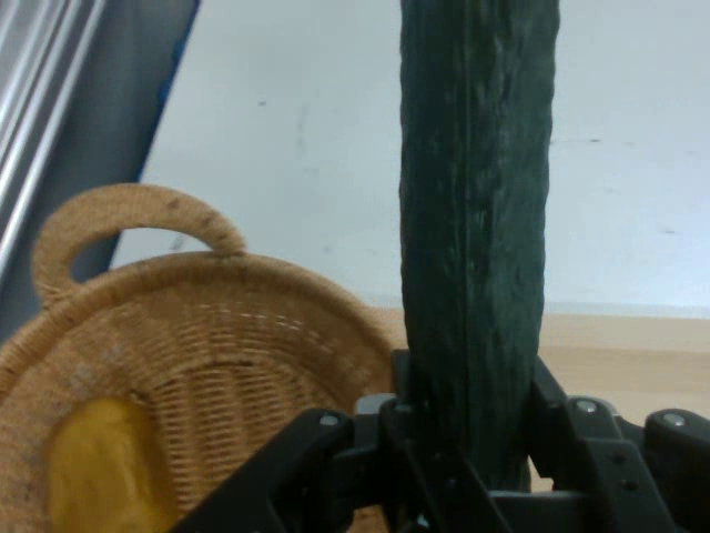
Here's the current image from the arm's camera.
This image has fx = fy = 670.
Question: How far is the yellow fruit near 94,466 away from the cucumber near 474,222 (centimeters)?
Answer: 28.5 cm

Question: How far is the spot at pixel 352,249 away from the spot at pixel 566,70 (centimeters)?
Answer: 19.2 cm

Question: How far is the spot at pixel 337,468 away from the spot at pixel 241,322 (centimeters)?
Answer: 27.5 cm

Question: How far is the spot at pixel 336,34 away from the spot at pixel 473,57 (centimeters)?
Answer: 38.5 cm

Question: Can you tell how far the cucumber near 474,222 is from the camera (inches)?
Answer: 5.2 in

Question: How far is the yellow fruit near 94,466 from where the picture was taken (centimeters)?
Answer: 34.3 cm

